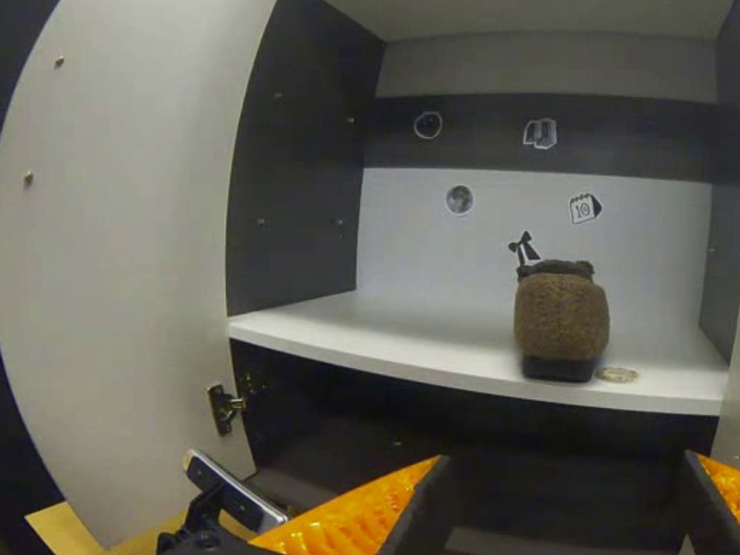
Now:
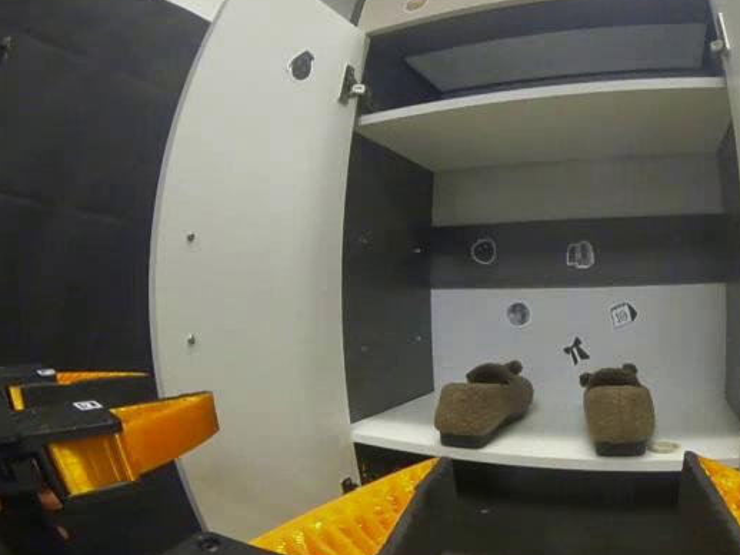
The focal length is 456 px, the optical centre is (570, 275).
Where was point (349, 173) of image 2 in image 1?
[272, 16]
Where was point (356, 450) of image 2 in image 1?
[232, 348]
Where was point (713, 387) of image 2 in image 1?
[685, 305]
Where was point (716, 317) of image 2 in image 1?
[697, 220]
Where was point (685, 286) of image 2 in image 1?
[662, 181]
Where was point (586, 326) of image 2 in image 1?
[539, 218]
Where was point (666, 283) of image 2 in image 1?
[640, 175]
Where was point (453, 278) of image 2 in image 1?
[390, 156]
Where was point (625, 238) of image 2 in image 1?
[595, 120]
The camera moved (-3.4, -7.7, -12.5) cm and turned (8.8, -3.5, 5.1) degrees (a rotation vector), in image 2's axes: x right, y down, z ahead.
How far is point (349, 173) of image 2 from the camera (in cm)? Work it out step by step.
Match in image 1: (272, 16)
Lens distortion: too large to triangulate
Depth by eye ≈ 52.3 cm
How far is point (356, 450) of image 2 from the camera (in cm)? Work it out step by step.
Match in image 1: (232, 348)
Lens distortion: too large to triangulate
Depth by eye ≈ 48.6 cm
